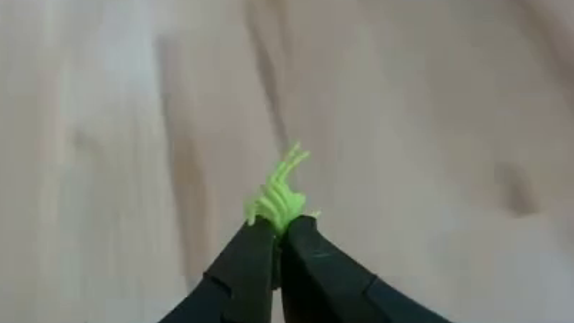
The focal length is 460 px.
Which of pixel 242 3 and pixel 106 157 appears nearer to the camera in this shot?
pixel 106 157

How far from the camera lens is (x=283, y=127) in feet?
0.609

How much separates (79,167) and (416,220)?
0.128 m

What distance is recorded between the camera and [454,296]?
162mm

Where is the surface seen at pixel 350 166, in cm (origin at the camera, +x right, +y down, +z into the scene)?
(2.4, 0.2, 18.0)

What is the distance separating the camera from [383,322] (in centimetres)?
6.3

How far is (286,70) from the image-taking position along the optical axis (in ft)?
0.648

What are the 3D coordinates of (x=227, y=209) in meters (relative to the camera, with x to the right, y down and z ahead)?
(-0.022, 0.018, 0.170)

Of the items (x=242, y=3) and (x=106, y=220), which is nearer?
(x=106, y=220)

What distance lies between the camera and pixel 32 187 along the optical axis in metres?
0.168

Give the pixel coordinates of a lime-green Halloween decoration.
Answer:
(279,192)

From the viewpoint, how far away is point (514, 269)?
0.550ft

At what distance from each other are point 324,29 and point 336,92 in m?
0.033

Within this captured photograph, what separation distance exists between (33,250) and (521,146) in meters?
0.187

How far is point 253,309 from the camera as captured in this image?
0.065 m

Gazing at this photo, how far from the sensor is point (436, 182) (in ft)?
0.590
